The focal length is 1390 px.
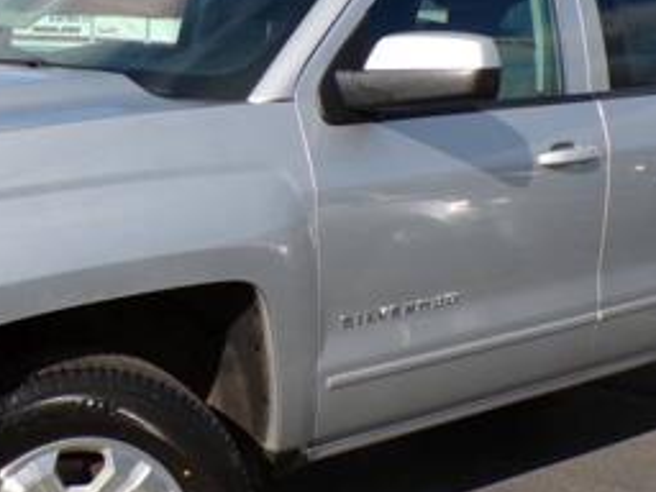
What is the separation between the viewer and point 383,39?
356 cm

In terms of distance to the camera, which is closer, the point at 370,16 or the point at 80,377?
the point at 80,377

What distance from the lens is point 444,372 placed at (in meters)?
3.82

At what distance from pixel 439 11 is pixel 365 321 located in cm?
96

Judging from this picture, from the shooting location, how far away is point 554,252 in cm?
407

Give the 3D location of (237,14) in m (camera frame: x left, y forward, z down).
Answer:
(0.25, 3.75, -0.62)

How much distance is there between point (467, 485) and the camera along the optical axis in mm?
4821

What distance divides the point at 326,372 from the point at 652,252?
4.70ft

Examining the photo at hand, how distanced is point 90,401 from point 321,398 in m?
0.71

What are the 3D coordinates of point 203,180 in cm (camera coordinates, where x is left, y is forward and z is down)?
(28, 316, -15)

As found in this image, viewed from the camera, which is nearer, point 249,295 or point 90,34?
point 249,295

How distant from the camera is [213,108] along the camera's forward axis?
10.8 ft

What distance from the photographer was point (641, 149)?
433 centimetres

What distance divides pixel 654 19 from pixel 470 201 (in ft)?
4.20

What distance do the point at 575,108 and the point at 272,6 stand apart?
3.28ft

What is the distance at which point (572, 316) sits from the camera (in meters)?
4.20

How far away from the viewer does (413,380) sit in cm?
373

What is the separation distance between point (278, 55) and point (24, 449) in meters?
1.19

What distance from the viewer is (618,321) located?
4.40 m

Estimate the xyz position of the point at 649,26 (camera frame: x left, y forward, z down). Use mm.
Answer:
(-1026, 4622, -700)
